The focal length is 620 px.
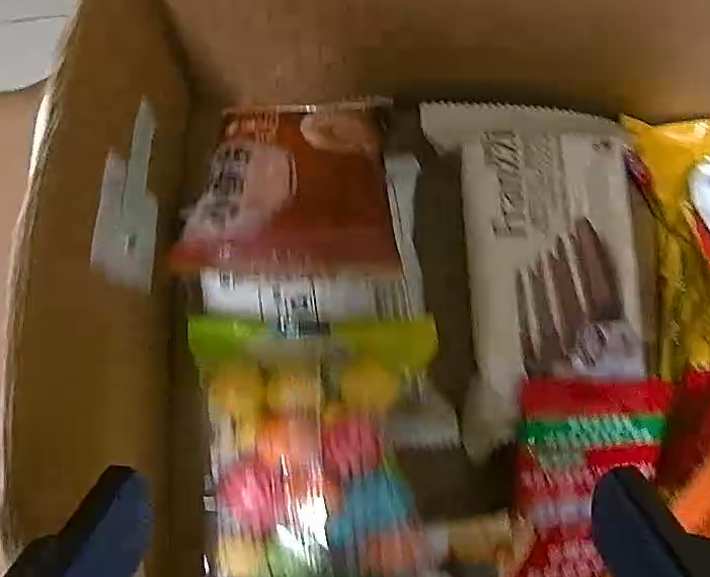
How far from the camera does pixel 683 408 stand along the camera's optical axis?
18.9cm

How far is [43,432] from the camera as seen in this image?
0.117 metres

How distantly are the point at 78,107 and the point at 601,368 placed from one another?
0.166 metres

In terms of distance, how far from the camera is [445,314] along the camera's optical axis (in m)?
0.193

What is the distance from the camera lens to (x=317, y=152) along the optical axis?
18.8cm

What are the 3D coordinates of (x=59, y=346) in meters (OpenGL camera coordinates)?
(-0.064, -0.012, -0.125)

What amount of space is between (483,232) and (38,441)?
0.447ft

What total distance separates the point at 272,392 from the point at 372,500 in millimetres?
40

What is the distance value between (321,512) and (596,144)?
0.144 metres

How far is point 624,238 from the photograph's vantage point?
19.4 cm

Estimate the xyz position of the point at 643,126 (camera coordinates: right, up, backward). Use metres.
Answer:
(0.107, 0.061, -0.210)

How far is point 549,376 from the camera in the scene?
0.605 feet

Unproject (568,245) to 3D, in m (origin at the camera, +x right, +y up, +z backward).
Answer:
(0.068, 0.014, -0.191)

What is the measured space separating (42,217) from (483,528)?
0.147 meters

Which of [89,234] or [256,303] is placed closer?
[89,234]

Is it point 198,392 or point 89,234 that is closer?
point 89,234

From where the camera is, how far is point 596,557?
184 millimetres

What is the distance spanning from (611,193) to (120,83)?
0.154 meters

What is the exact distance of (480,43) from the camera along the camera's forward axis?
0.176 meters

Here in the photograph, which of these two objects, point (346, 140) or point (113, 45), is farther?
point (346, 140)

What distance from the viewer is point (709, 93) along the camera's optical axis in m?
0.188
